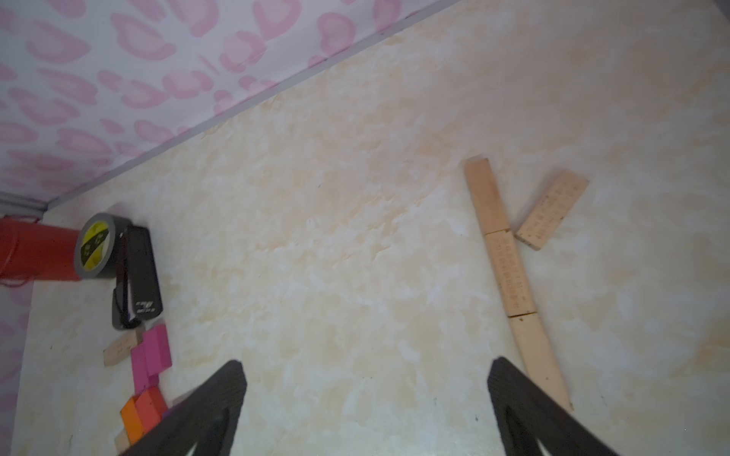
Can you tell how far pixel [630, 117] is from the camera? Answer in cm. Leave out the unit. 25.3
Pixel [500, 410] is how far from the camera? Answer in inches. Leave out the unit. 3.5
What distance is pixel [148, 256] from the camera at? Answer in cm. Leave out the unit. 42.0
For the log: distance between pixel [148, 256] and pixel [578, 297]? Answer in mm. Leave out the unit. 582
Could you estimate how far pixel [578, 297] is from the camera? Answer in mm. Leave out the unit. 239
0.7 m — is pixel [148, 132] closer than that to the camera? yes
